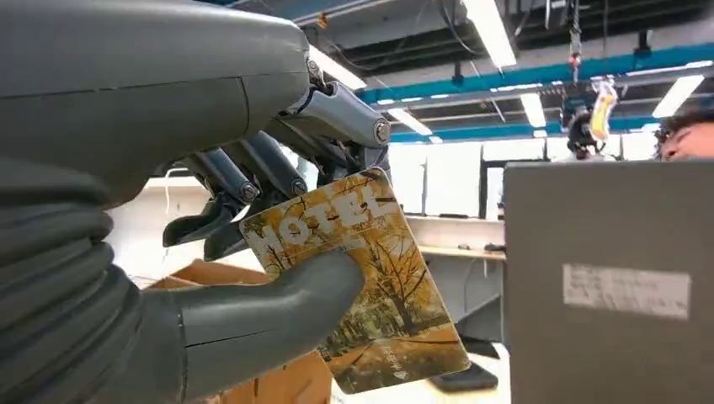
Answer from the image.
Q: is the camera less than 12 cm away from the spot at pixel <629, 167>
(A) Yes
(B) No
A: B
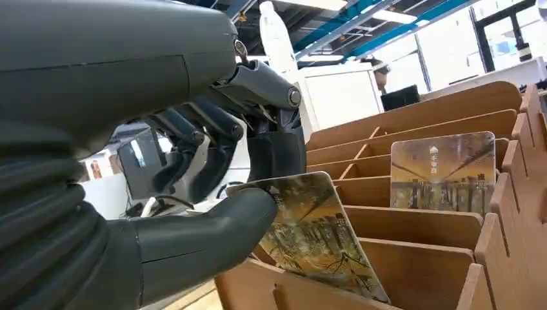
Q: is the camera less than 30 cm away from the spot at pixel <484, 149>
(A) No
(B) Yes
A: B
